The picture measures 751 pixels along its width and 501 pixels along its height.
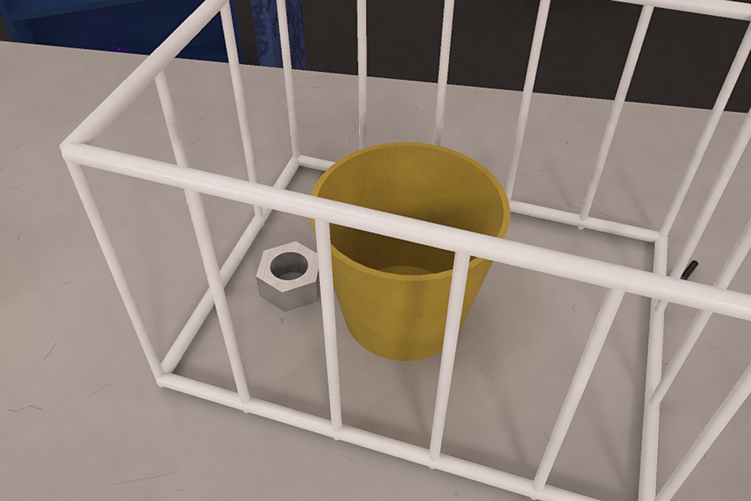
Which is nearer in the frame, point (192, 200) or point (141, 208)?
point (192, 200)

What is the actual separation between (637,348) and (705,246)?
0.094 meters

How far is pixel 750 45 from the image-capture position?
1.023 ft

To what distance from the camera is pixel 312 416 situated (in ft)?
1.056

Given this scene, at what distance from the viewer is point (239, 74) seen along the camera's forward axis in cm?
34.2

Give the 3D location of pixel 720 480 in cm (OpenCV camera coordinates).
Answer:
(15.4, 10.2, 31.0)

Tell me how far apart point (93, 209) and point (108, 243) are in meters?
0.018

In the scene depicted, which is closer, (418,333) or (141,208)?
(418,333)

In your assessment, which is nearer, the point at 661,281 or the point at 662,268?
the point at 661,281

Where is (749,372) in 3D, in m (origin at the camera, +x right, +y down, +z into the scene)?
(0.112, 0.036, 0.208)

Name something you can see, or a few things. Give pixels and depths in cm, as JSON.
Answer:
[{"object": "nut", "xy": [287, 264], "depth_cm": 38.7}]

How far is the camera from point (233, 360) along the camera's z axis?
300 millimetres

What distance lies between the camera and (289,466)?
314mm

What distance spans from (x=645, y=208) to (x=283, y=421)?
0.846ft

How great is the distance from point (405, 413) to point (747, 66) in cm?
230.1

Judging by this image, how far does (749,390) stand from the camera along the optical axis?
0.212 metres

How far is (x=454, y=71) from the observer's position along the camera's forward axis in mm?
2178

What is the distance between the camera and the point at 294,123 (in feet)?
1.410
